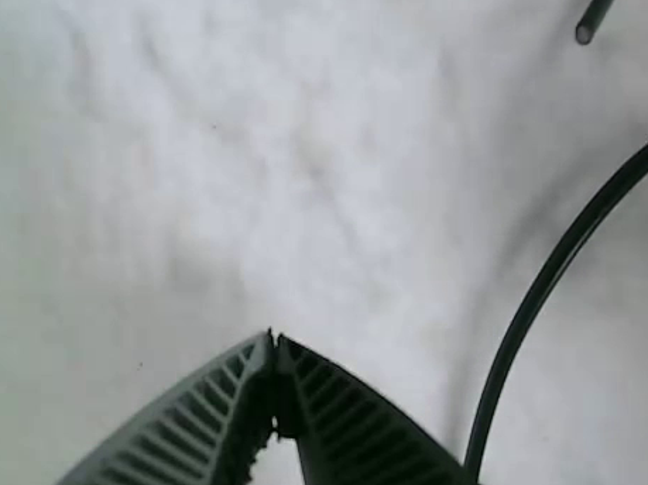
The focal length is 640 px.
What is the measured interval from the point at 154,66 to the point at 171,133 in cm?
1.8

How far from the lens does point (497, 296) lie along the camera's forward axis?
0.491ft

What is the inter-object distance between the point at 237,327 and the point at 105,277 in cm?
3.9

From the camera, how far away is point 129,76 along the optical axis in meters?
0.167

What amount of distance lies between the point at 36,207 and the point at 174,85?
5.1cm

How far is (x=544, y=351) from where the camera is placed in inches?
5.82

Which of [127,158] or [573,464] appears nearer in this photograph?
[573,464]

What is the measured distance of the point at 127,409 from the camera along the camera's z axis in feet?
0.546

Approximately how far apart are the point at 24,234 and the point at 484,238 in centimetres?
12.1

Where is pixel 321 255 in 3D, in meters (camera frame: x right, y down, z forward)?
(-0.001, 0.003, 0.157)

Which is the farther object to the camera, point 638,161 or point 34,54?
point 34,54

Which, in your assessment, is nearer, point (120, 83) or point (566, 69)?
point (566, 69)

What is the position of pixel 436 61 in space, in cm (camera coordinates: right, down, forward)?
(2.7, -4.3, 15.2)

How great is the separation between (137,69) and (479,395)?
0.119m

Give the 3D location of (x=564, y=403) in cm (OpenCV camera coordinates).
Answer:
(5.5, 3.7, 14.7)

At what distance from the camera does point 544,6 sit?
14.8cm

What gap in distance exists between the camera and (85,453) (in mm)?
167

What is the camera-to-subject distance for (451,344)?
152 mm

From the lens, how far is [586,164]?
146 mm

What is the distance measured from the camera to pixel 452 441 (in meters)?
0.152

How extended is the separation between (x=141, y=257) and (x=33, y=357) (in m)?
0.041
